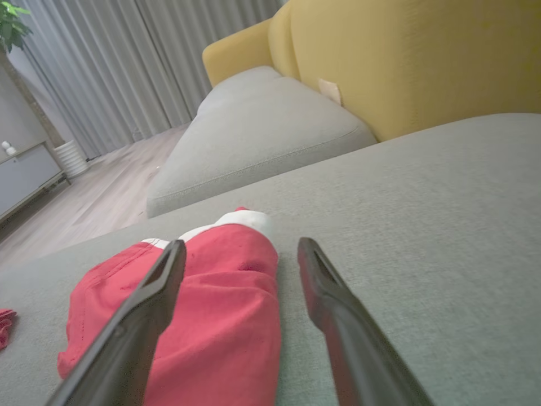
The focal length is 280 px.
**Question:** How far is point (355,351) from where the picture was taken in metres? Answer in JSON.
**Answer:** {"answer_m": 0.064}

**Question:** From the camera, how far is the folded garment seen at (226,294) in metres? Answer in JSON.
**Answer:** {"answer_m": 0.167}

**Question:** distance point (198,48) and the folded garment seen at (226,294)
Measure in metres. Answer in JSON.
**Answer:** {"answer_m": 3.771}

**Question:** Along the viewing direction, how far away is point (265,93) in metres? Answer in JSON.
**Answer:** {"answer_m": 1.149}

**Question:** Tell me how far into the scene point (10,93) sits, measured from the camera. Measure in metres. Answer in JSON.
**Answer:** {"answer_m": 2.674}

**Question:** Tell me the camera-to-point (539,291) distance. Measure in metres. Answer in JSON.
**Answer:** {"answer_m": 0.170}

